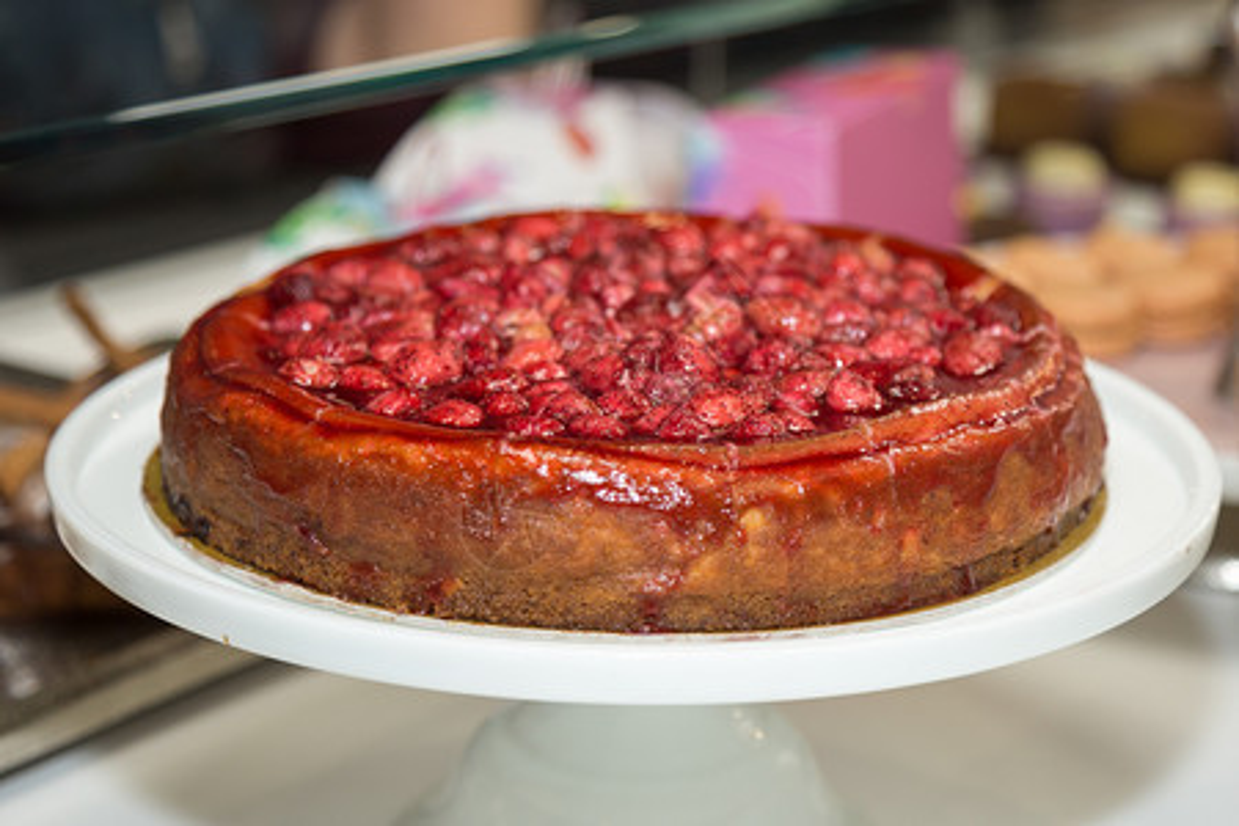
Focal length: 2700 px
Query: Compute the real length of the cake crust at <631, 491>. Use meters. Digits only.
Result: 0.245
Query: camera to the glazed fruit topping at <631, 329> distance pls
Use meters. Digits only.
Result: 0.782
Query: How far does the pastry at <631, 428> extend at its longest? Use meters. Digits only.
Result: 0.254
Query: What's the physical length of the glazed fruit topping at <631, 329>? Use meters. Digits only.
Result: 0.217
